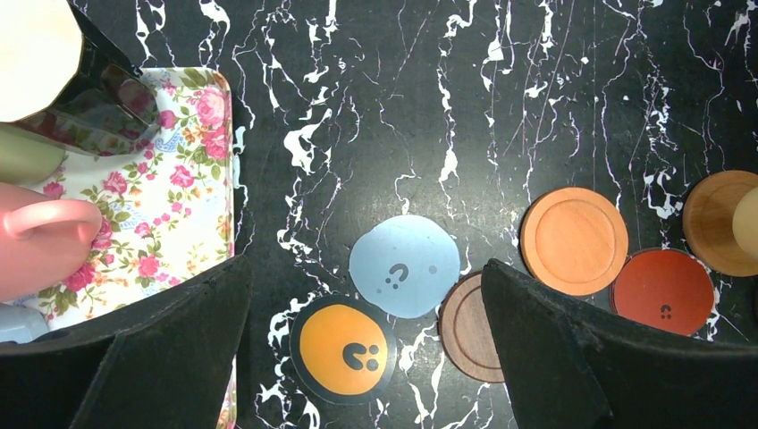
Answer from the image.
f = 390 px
How much more forward travel do the fingers need to be level with the yellow-orange coaster seen at <343, 343>?
Answer:
about 1.6 inches
what's the forward distance to the floral tray seen at <159, 189> from the fingertips along the gripper's axis
Answer:
about 5.3 inches
Tell me how much farther the gripper must advance to line up with the light wooden coaster seen at <714, 198>.
Answer:
about 5.5 inches
What depth would a depth sensor at the camera report for the red coaster seen at <661, 290>?
Answer:
about 12.6 inches
How much left-right adjustment before the fingers are lined up with the red coaster seen at <661, 290>?
Answer:
right by 9.7 inches
